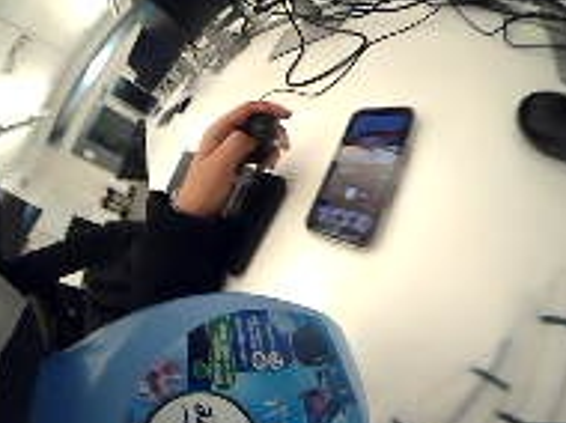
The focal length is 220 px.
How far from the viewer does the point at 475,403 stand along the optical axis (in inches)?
2.74

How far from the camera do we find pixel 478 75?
0.512 ft

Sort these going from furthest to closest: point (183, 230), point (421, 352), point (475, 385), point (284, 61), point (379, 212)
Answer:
1. point (284, 61)
2. point (183, 230)
3. point (379, 212)
4. point (421, 352)
5. point (475, 385)

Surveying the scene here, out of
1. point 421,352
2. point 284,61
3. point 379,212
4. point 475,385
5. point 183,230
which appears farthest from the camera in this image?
point 284,61

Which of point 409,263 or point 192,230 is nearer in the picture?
point 409,263

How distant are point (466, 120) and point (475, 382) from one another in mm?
205

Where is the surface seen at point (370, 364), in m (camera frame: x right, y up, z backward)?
(0.062, -0.110, -0.130)

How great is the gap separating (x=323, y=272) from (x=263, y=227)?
0.335ft

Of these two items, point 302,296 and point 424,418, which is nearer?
point 424,418

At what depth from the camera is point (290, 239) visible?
240 millimetres

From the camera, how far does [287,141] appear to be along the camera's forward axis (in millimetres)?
277

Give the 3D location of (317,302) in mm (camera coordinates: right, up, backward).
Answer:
(30, -80, -186)

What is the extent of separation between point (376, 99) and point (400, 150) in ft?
0.33

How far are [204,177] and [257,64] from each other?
1.633ft

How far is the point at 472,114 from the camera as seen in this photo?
151 millimetres

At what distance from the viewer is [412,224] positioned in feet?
0.52

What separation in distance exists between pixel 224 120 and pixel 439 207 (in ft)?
0.80

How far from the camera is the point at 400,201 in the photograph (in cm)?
17.2

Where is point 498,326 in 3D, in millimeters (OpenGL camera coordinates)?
(128, -64, -84)

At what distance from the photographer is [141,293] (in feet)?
0.77

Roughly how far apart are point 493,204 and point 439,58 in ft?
0.65

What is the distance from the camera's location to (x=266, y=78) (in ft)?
1.56

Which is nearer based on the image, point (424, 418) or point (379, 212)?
point (424, 418)
